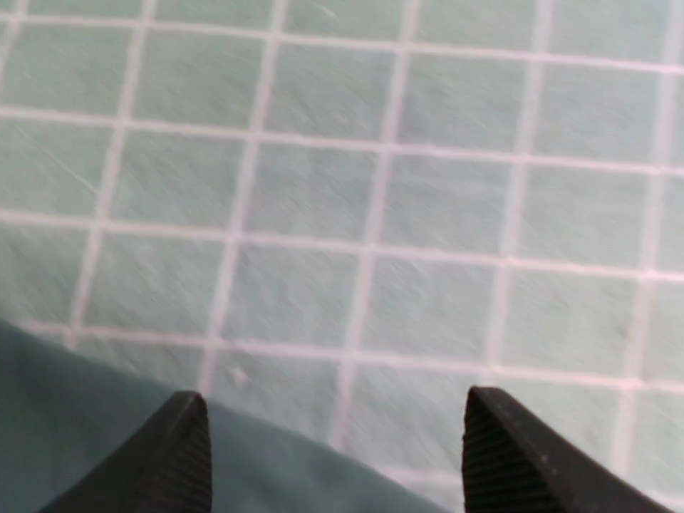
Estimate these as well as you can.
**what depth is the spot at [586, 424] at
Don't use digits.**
Two hundred seven millimetres.

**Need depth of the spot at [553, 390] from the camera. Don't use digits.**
Two hundred eight millimetres.

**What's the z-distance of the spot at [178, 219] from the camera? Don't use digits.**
Two hundred thirteen millimetres.

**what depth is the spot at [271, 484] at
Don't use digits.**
One hundred ninety-eight millimetres.

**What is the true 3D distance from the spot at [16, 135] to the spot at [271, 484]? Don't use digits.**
One hundred forty-four millimetres.

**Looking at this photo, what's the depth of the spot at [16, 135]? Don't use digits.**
Two hundred seventeen millimetres.

